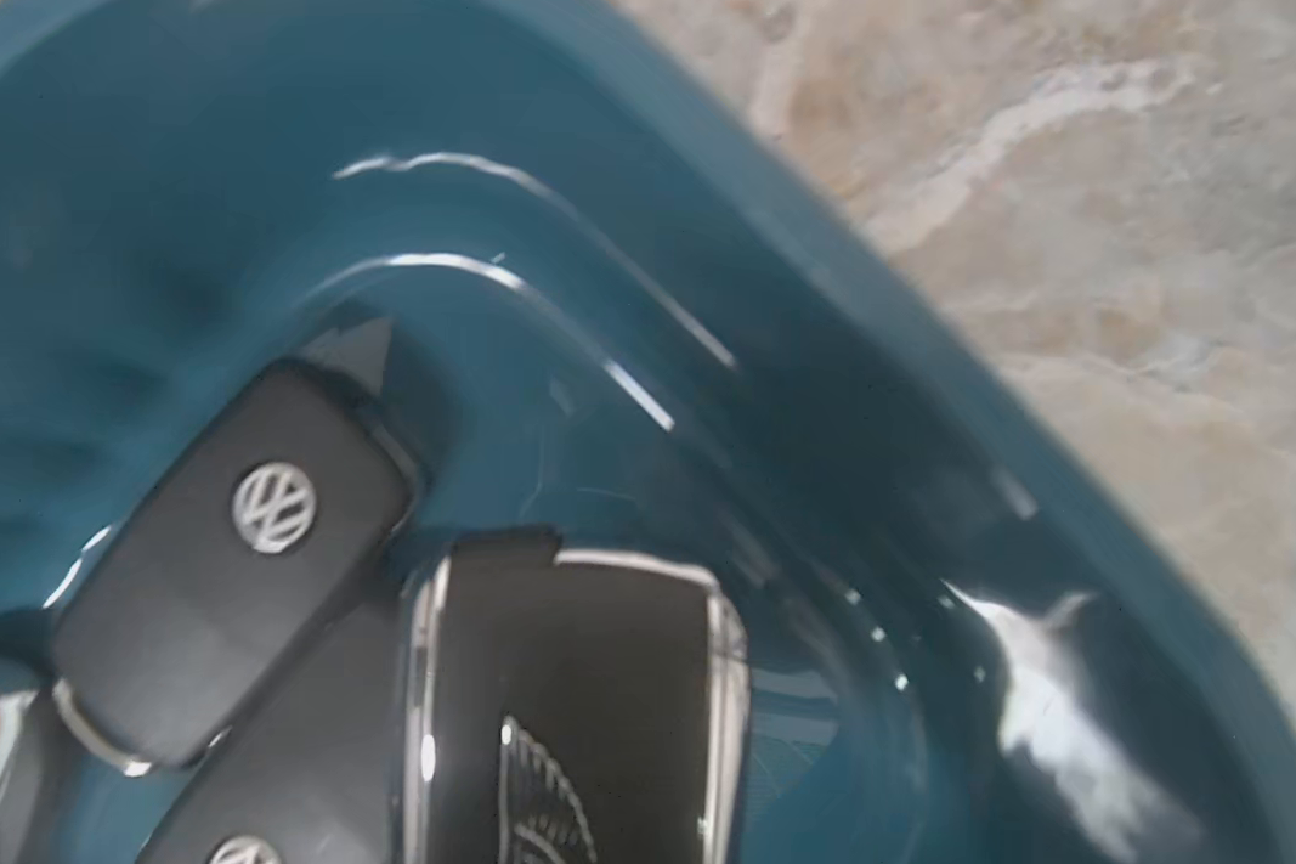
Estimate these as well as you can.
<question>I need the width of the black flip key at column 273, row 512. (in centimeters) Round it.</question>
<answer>3</answer>
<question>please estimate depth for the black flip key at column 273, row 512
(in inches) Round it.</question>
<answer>5</answer>
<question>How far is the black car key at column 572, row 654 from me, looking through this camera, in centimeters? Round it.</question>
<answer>9</answer>
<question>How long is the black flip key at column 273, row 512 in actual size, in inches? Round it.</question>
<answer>3</answer>
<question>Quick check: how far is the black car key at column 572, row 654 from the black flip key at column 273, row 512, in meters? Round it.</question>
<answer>0.06</answer>
